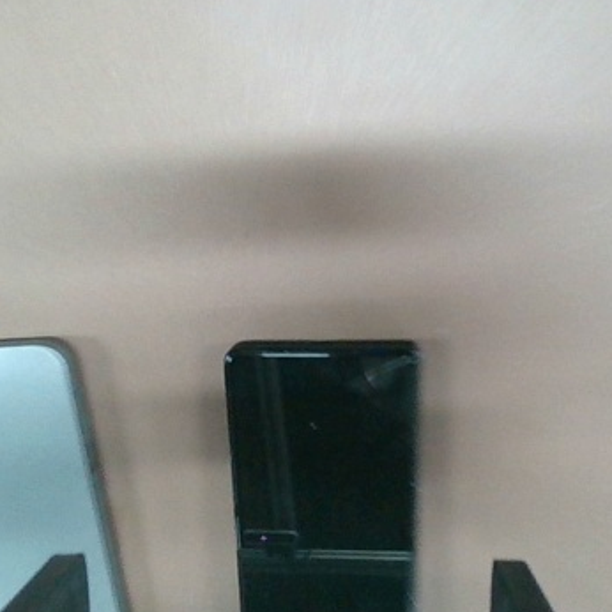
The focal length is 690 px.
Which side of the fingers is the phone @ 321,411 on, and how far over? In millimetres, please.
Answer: 4 mm to the right
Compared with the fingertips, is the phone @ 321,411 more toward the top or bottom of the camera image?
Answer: top
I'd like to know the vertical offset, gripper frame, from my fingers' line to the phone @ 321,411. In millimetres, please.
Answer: 17 mm up
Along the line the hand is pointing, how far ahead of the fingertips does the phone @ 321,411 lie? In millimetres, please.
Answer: 96 mm
